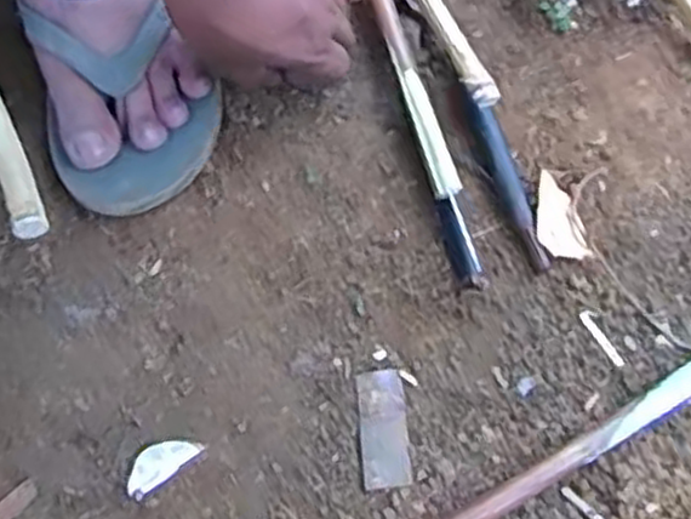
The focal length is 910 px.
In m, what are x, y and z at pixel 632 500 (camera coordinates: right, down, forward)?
(0.158, 0.133, 0.504)

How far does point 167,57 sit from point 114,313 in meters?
0.157

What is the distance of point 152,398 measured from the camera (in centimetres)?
52.0

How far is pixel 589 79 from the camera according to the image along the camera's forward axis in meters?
0.587

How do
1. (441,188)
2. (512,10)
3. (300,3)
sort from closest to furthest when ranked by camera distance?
1. (300,3)
2. (441,188)
3. (512,10)

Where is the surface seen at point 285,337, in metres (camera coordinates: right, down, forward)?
(-0.035, 0.046, 0.533)

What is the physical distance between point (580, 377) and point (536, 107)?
175mm

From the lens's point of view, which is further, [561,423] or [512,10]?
[512,10]

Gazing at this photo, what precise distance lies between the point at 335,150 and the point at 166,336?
5.97 inches

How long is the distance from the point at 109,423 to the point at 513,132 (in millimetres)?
301

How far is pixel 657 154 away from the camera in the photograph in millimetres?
561

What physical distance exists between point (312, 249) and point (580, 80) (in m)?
0.207

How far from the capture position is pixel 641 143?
0.563 m

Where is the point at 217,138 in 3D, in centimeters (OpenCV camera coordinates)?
(-7.9, -7.5, 56.5)

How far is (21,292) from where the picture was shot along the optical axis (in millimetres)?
537

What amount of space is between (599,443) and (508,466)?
0.052m

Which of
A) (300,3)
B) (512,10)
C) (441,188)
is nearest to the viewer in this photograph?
(300,3)

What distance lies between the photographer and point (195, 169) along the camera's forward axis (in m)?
0.552

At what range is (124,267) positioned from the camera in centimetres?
54.3

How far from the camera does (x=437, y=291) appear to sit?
0.543m

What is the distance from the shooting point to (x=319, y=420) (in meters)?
0.519

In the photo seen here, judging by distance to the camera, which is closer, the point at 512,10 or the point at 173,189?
the point at 173,189
